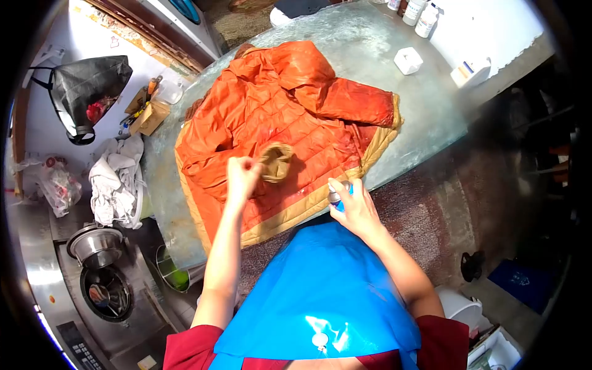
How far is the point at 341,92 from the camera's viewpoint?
51.8cm

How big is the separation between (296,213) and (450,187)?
137.9 cm

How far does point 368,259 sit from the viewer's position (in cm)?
37.3

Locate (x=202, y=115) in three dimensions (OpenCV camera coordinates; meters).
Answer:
(-0.299, -0.201, 0.549)

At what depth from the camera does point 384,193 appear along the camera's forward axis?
127.0 cm

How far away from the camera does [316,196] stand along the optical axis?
0.571 meters

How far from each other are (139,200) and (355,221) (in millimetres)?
1011

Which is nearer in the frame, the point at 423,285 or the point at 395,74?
the point at 423,285

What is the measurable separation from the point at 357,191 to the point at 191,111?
2.251 ft

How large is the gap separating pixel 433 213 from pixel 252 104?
58.08 inches

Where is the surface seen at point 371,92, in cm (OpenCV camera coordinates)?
(24.7, -27.1, 52.6)

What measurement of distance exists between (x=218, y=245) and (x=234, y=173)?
162 mm

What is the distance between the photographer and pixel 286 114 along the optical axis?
58.9cm

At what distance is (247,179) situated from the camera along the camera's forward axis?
0.404 metres

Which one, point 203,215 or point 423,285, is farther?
point 203,215

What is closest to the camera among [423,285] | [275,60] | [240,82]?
[423,285]

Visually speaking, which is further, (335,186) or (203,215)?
(203,215)

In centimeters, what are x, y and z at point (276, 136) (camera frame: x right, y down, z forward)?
(-5.5, -12.8, 59.3)

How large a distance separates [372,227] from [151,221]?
1.426m

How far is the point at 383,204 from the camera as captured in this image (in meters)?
1.270

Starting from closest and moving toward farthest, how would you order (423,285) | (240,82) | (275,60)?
(423,285) < (275,60) < (240,82)

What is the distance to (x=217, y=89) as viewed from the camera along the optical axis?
22.01 inches

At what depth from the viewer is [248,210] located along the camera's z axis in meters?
0.588
